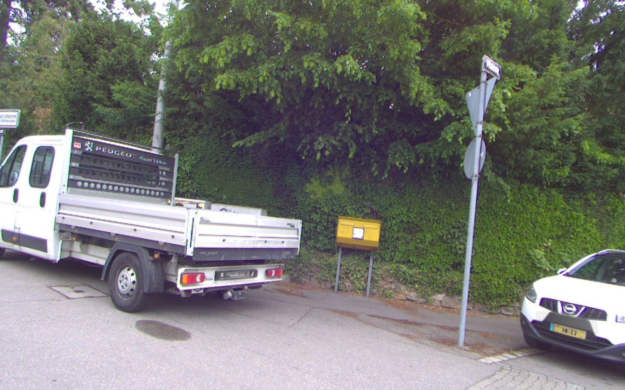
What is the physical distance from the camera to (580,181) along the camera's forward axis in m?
8.95

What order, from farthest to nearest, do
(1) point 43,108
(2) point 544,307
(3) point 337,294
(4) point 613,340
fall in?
(1) point 43,108, (3) point 337,294, (2) point 544,307, (4) point 613,340

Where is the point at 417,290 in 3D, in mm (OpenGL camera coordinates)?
(2168, -1902, -8970)

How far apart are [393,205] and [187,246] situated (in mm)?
5116

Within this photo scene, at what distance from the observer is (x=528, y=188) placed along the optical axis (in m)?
8.89

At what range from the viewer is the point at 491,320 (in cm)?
844

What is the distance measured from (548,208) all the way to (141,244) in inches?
308

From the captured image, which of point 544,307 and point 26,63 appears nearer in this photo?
point 544,307

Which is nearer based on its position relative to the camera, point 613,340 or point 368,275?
point 613,340

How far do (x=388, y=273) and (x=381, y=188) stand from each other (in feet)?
5.54

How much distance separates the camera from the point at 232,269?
5687 mm

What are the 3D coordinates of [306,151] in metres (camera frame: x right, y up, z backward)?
(-0.13, 0.84, -9.00)

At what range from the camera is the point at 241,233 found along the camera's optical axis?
5.42 metres

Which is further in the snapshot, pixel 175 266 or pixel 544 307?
pixel 544 307

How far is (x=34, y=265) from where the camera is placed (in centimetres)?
768

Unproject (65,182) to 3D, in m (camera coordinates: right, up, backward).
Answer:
(-3.55, 0.17, -6.38)

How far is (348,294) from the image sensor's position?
8819 millimetres

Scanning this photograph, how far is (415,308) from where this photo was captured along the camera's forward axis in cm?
848

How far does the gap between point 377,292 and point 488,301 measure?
7.43ft

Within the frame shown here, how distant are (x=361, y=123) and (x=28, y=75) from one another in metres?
11.9

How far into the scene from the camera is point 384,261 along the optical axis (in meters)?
9.01

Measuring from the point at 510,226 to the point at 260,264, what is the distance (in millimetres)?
5343

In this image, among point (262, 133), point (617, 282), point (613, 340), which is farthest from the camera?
point (262, 133)
